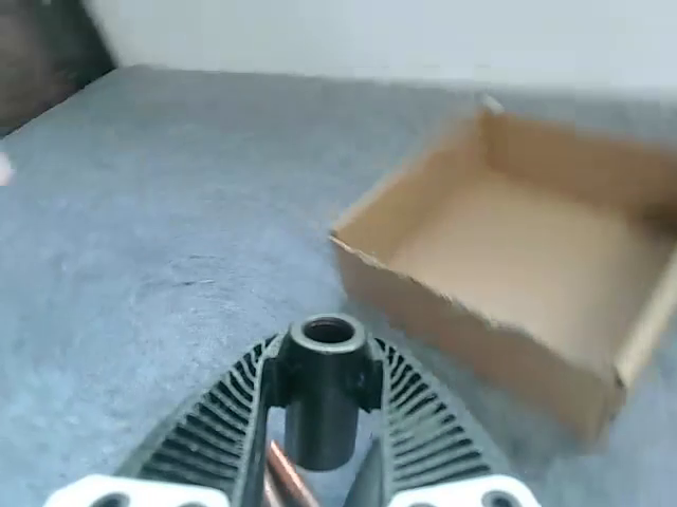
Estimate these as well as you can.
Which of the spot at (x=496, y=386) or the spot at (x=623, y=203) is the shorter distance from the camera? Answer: The spot at (x=496, y=386).
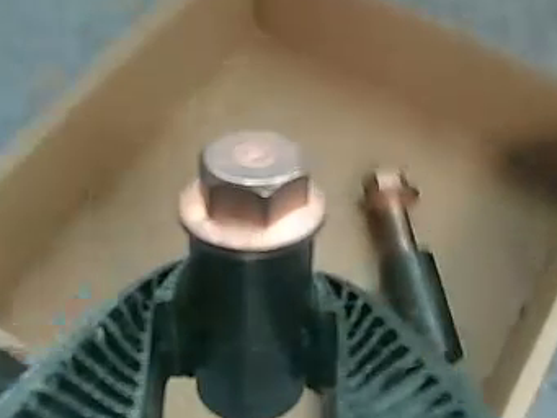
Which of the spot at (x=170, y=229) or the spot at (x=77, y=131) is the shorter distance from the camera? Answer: The spot at (x=77, y=131).
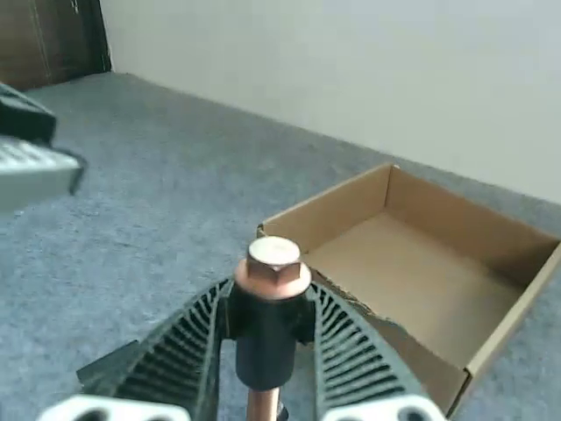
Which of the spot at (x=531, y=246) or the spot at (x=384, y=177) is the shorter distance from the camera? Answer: The spot at (x=531, y=246).
